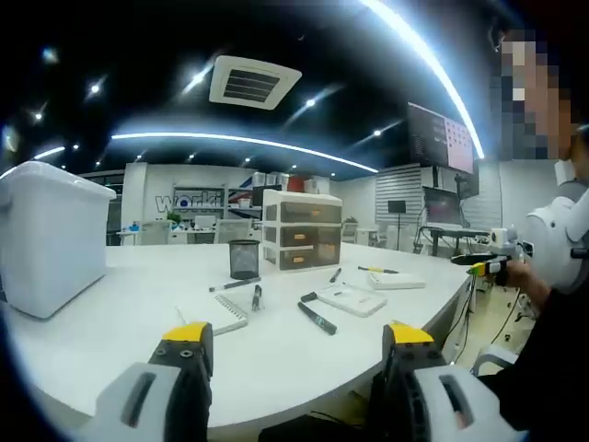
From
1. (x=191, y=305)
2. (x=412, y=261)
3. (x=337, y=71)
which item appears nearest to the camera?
(x=191, y=305)

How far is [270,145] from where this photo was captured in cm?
417.8

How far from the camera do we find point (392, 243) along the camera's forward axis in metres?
4.813

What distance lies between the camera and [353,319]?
279 millimetres

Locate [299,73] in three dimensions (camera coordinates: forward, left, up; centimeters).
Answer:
(151.4, -1.2, 169.0)

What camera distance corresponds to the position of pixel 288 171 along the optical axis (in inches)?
235.41

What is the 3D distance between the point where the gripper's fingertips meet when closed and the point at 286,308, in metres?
0.213

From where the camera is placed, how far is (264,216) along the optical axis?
2.183 feet

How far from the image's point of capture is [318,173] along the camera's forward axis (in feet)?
20.284

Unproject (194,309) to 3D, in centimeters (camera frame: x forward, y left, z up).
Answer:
(27.8, 17.6, -12.7)

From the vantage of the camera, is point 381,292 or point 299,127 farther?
point 299,127

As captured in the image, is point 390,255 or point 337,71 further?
point 337,71

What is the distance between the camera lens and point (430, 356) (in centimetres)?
6.1

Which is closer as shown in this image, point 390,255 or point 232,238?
point 390,255

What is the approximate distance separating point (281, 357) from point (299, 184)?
5.898 meters

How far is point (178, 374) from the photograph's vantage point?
0.157ft

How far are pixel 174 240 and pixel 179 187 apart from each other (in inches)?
112.65

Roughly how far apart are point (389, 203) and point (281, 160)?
10.791 ft

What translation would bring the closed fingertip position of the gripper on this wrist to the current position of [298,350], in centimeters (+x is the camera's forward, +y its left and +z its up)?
(8.0, -0.3, -8.8)

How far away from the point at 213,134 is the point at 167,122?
100.0 centimetres

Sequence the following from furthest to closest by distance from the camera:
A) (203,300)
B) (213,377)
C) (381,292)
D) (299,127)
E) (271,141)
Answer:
(271,141), (299,127), (381,292), (203,300), (213,377)

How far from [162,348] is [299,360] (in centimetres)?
16.4

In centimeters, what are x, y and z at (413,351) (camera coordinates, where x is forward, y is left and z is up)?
(6.8, -5.5, -5.6)

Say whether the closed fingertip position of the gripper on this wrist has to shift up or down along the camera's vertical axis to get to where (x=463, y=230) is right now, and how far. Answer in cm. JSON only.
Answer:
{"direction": "up", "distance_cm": 7.0}

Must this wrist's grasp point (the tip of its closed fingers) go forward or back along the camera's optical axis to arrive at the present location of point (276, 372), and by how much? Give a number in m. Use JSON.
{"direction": "forward", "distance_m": 0.039}

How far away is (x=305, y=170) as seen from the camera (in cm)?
593.3

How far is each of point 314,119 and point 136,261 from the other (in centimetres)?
343.2
